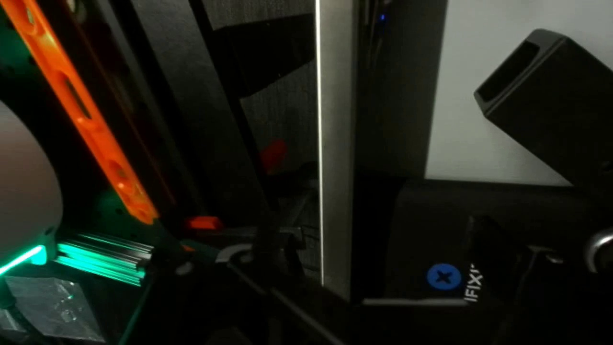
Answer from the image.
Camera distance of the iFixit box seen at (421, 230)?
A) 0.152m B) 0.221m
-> B
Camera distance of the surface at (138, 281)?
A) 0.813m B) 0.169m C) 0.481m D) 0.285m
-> D
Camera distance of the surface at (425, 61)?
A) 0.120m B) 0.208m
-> B
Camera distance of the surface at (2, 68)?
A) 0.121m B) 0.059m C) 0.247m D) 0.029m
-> C
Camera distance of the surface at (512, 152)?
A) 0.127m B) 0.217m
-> B
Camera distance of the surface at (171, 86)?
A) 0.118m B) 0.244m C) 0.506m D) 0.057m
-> B
